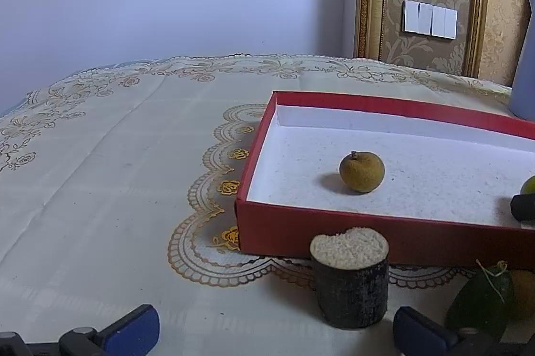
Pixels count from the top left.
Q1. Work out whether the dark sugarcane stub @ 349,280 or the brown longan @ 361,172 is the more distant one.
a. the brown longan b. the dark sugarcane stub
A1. a

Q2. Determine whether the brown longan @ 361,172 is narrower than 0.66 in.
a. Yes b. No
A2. b

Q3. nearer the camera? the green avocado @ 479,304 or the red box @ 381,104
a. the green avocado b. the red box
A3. a

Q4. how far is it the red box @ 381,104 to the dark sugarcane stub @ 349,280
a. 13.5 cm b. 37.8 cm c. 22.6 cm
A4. c

